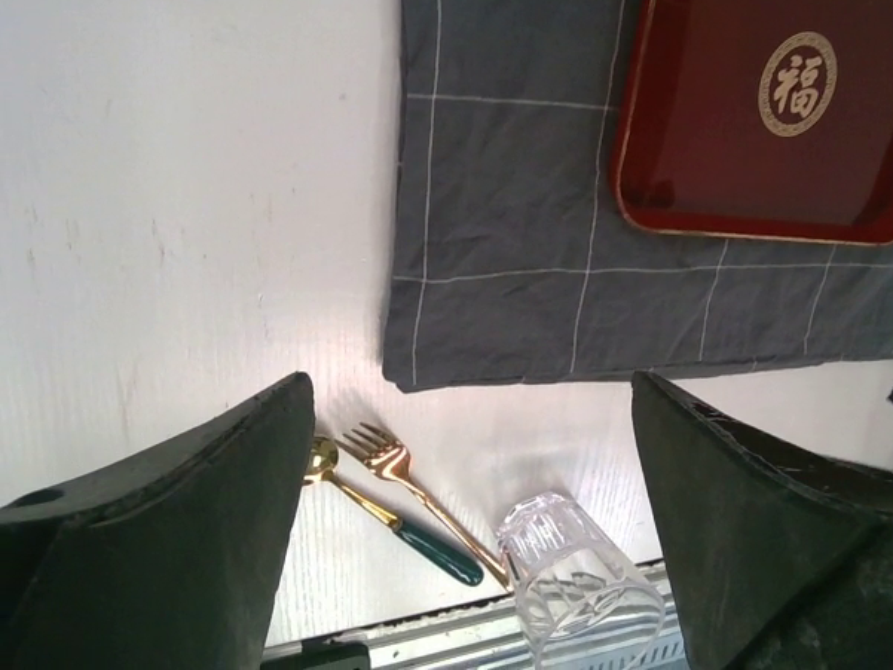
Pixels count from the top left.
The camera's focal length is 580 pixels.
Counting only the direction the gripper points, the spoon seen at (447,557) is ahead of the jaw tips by 3.7 cm.
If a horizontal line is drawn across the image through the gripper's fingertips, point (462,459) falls below it.
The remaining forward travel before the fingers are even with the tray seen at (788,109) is 22.1 cm.
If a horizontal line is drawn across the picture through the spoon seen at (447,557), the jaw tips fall above it.
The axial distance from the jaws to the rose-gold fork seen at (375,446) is 7.2 cm.
